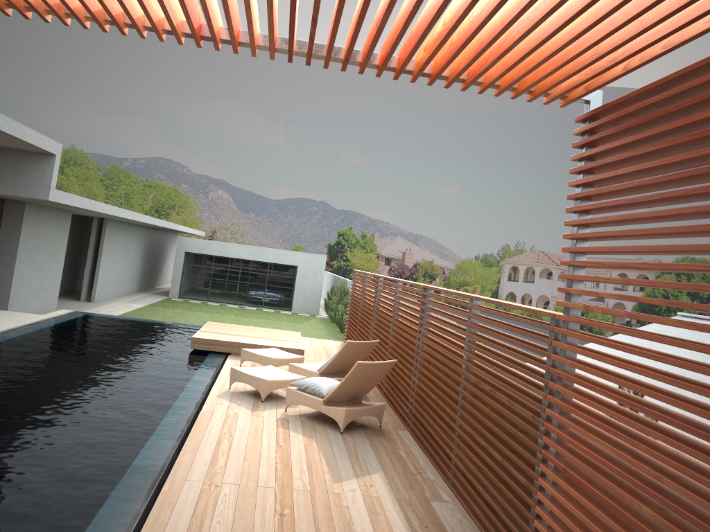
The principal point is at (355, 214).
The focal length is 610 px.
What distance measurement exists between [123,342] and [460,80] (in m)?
8.95

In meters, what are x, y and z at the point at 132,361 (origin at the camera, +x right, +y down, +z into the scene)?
(-3.37, 2.23, 9.29)

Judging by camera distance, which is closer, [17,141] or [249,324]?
[17,141]

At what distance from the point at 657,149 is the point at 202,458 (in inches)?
177

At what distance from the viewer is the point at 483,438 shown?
4937mm

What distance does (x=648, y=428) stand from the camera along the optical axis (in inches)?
112

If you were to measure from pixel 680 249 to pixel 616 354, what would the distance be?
12.7 meters

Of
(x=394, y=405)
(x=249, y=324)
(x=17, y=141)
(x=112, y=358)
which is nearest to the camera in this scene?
(x=394, y=405)

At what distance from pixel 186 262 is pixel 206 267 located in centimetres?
90

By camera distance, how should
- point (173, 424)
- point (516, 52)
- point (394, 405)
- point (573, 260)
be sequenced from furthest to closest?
point (394, 405), point (173, 424), point (573, 260), point (516, 52)

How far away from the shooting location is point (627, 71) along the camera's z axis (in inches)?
127

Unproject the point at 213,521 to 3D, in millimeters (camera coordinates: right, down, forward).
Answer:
(-974, 2124, 4230)

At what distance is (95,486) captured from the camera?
458 cm

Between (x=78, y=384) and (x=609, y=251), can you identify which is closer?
(x=609, y=251)

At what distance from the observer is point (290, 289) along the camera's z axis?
2831 cm

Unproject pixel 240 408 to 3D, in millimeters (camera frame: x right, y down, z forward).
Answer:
(-1365, 2321, 7333)

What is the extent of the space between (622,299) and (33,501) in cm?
404

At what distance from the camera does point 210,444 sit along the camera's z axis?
587cm

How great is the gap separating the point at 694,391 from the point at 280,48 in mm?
2798

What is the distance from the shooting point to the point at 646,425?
2.89 metres

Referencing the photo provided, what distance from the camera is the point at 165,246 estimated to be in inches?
1305

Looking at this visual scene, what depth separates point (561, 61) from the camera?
325cm

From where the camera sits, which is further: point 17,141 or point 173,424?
point 17,141
